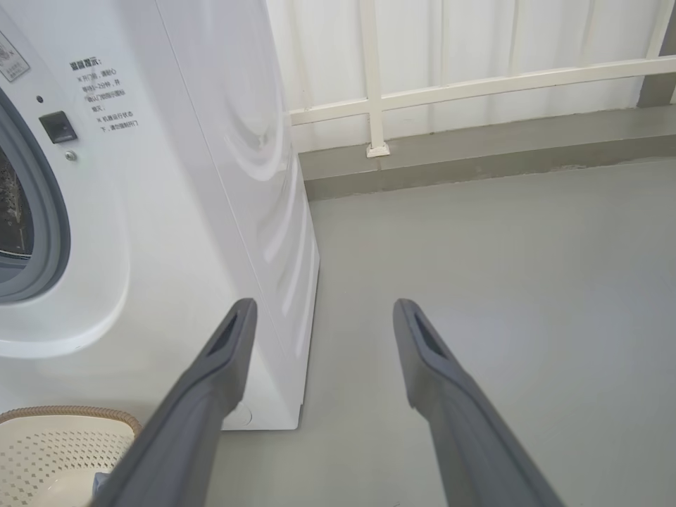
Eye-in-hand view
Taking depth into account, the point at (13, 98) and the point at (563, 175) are 1.01 metres apart.
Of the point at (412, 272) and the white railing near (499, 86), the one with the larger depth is the white railing near (499, 86).
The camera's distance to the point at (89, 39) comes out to 0.18 metres.
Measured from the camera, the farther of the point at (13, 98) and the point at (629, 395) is the point at (629, 395).
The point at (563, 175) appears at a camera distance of 0.86 metres.
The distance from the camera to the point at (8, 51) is 0.20 metres.
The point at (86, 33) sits 0.18 metres from the camera.
